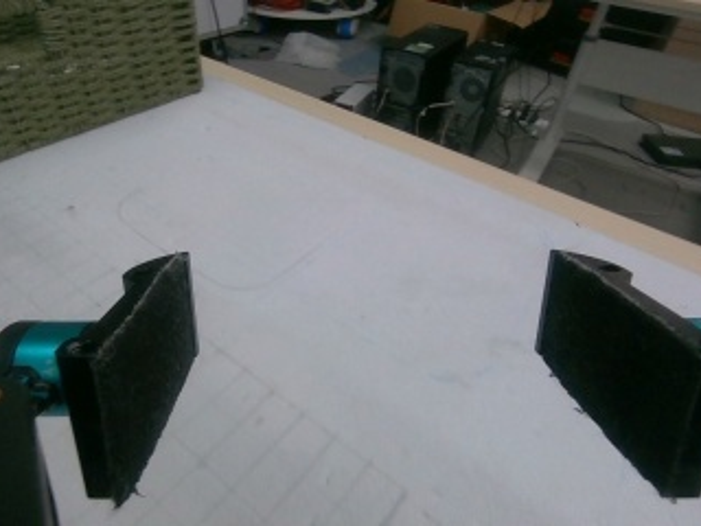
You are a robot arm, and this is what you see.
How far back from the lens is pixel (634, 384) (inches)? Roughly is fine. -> 3 in
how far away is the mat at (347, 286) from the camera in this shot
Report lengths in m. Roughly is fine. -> 0.30 m
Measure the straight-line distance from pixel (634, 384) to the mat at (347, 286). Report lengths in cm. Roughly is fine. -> 23 cm
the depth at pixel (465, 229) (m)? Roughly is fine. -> 0.36 m
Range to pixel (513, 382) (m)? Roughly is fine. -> 0.26 m
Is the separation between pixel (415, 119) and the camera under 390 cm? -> yep
